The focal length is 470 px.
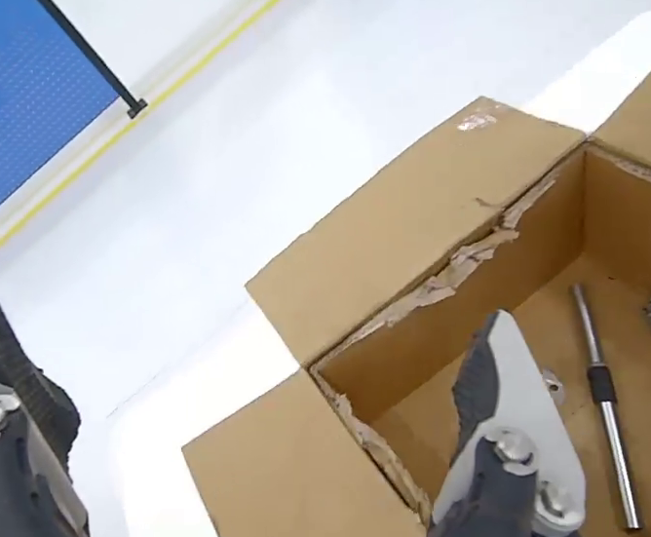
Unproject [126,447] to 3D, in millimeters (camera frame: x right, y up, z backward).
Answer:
(-273, -249, -600)

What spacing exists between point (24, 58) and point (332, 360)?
274.2 cm

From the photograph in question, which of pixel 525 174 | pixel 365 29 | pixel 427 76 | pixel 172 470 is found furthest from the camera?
pixel 365 29

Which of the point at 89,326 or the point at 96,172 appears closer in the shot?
the point at 89,326

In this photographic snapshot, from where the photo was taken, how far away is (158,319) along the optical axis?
1.65 meters

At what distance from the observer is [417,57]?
1.93 metres

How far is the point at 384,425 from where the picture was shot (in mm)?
501

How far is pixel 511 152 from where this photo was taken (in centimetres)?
44.4

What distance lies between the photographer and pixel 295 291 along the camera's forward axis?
1.442 feet

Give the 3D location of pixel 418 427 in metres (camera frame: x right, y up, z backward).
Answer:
(0.094, -0.162, -0.490)

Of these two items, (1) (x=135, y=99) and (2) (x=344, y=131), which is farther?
(1) (x=135, y=99)

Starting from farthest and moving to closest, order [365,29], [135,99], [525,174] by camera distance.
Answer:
1. [135,99]
2. [365,29]
3. [525,174]

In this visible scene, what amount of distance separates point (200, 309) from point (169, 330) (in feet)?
0.46

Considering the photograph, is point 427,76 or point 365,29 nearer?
point 427,76

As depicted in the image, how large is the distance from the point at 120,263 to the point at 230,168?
0.64 m

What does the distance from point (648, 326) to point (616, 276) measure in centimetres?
5.9

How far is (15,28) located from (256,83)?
130.1 cm

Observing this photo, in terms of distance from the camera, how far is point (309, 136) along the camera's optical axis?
1909 millimetres

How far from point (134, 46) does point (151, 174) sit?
90.6 centimetres

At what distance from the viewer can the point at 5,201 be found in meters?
2.60

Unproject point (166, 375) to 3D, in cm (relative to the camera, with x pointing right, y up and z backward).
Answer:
(-52.5, -35.7, -148.1)

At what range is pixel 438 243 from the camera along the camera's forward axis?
0.42 m

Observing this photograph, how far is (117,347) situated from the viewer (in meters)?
1.64
